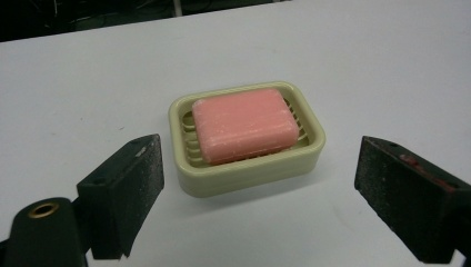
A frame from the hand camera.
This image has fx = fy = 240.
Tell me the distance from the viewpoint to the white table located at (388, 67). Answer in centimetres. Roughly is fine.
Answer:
About 31 cm.
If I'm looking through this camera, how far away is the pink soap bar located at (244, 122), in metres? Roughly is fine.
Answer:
It's 0.18 m away.
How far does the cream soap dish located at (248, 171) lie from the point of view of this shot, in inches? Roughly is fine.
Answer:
I'd estimate 7 in.
